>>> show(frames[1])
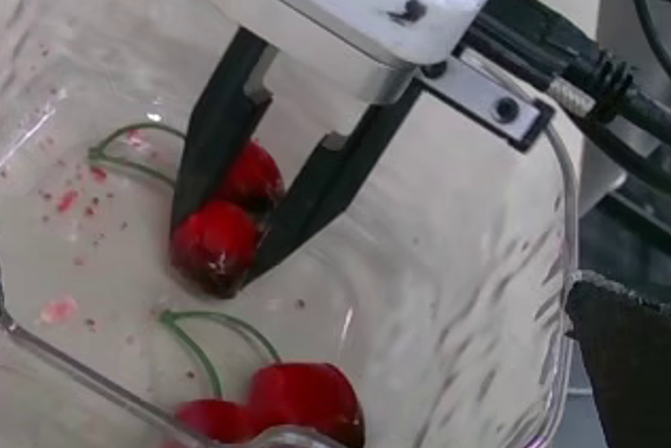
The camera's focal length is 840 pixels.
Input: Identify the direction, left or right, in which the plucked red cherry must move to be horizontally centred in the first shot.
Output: Right
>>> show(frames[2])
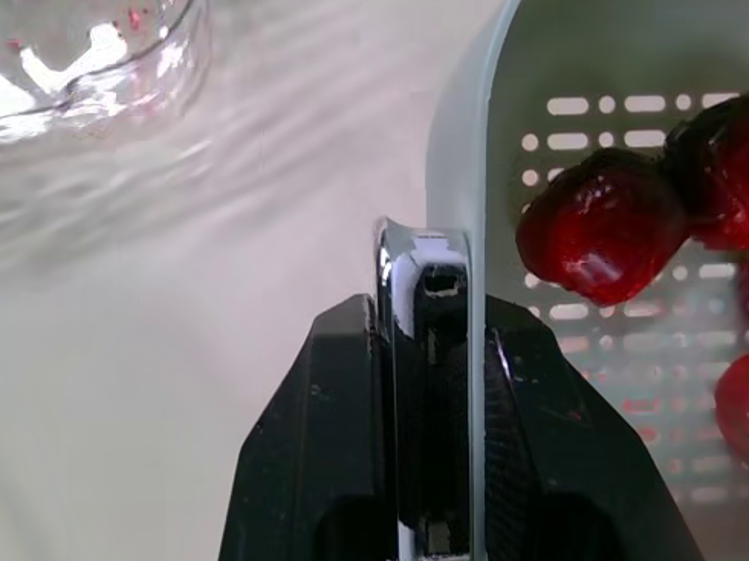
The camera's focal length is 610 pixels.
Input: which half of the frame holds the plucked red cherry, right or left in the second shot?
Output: Right
